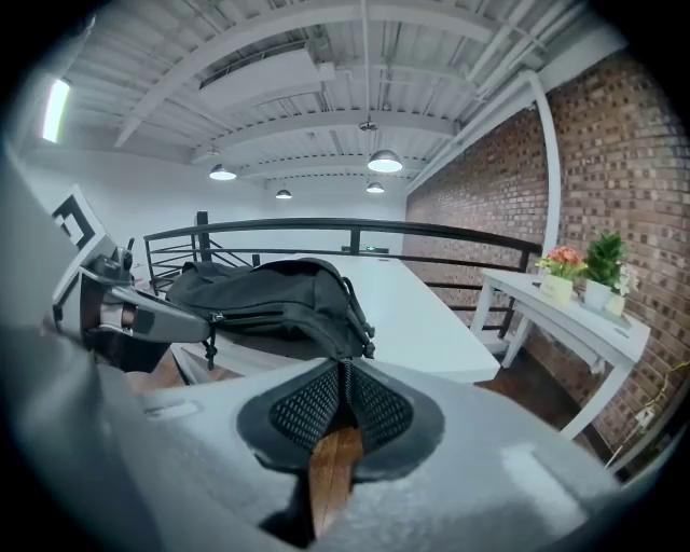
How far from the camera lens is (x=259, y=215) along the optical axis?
18.951 ft

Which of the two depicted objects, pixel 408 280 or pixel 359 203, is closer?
pixel 408 280

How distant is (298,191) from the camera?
5.833m

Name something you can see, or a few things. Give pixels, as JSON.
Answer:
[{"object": "black strap", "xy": [210, 350]}, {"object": "bag", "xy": [270, 298]}]

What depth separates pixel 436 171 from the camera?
310.6 centimetres

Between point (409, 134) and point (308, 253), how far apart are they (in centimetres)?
356.1

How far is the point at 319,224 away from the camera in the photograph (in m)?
1.050

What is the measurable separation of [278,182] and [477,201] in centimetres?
661.6

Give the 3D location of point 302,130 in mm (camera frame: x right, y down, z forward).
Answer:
(-785, -2539, 2205)

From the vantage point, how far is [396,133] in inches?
103.89

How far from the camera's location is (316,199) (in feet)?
19.462

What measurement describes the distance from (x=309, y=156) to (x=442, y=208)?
3.796 meters

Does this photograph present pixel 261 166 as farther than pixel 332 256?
Yes

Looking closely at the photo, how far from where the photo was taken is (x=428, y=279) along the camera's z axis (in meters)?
3.501

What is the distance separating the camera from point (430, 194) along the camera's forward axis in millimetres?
3530

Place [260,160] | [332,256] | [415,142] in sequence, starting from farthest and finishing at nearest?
[260,160] > [415,142] > [332,256]

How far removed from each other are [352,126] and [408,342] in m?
3.223

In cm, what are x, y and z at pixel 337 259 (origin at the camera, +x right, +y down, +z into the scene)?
(-5.2, -9.6, 85.5)
